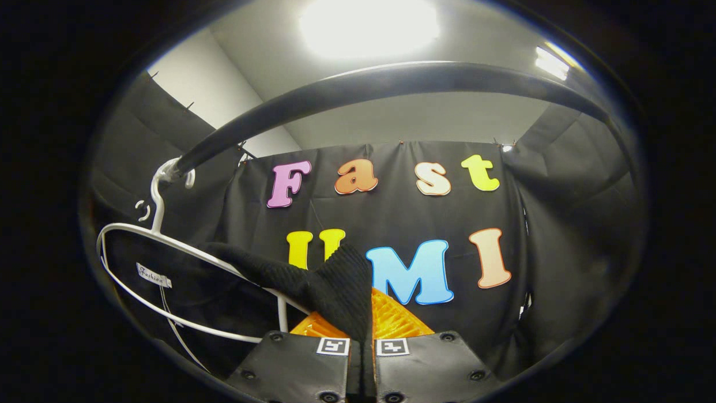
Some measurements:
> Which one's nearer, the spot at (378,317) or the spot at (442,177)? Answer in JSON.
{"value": "spot at (378,317)"}
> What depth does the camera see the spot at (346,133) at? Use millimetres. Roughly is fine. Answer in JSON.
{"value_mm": 2447}
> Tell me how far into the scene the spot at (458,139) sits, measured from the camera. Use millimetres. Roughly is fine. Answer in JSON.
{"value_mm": 2146}
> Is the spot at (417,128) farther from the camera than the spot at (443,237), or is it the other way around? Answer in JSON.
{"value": "spot at (417,128)"}
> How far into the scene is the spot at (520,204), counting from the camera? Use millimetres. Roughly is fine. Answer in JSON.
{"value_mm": 604}
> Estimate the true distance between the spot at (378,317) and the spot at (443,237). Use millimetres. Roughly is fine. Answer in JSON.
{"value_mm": 661}
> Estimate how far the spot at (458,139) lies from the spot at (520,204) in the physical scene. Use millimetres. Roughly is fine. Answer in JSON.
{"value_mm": 1937}
